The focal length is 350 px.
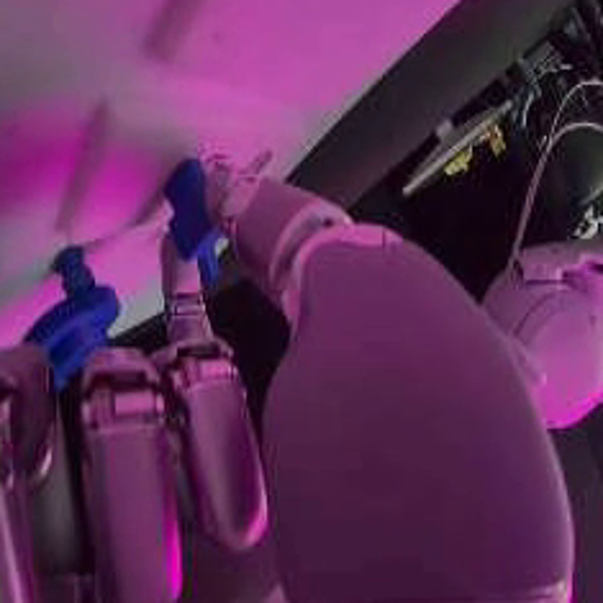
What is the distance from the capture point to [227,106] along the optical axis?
118 mm

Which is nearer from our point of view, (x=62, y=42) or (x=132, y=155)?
(x=62, y=42)

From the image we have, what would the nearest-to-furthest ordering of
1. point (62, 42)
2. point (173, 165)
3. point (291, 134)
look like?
point (62, 42), point (173, 165), point (291, 134)

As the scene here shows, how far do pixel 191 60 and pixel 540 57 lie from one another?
4.241 ft

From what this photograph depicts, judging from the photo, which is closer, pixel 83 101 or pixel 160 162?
pixel 83 101

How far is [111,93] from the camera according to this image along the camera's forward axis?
0.256 feet

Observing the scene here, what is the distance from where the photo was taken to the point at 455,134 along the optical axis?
1.319 meters

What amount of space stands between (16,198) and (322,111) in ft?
0.498

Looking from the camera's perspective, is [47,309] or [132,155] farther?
[47,309]

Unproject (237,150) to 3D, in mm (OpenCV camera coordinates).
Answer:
(-28, -54, 147)

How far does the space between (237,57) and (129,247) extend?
10.3 centimetres

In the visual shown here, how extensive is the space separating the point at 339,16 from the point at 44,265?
139 mm

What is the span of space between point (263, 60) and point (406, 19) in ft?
0.284

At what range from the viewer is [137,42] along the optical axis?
71 mm

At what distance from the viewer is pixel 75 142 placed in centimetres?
8.2

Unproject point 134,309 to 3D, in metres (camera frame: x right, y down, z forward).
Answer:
(-0.132, 0.004, 0.254)

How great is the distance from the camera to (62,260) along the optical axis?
121 mm

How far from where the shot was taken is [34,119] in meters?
0.065

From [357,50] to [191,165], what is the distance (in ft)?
0.290

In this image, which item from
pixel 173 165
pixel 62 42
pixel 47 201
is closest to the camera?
pixel 62 42

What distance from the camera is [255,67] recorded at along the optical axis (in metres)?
0.108

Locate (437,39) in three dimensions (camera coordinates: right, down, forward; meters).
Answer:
(0.092, -0.138, 0.197)

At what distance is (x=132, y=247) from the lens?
6.50 inches
